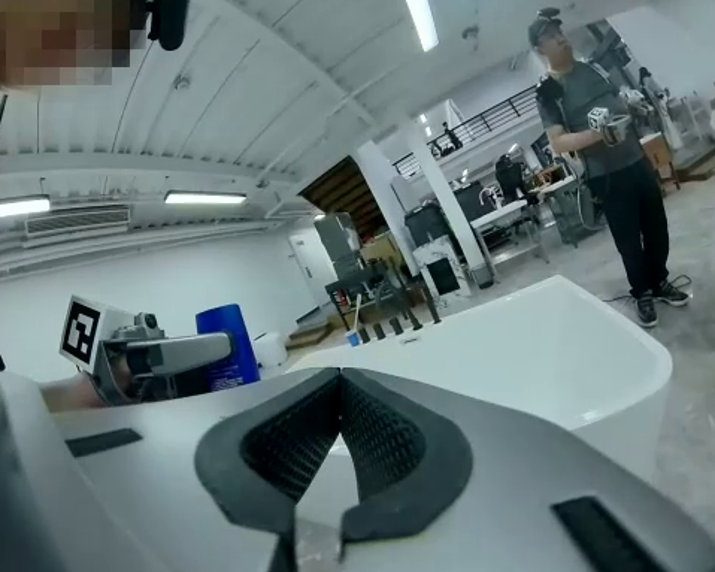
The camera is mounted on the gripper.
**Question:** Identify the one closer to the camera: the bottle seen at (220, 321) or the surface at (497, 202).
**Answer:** bottle seen at (220, 321)

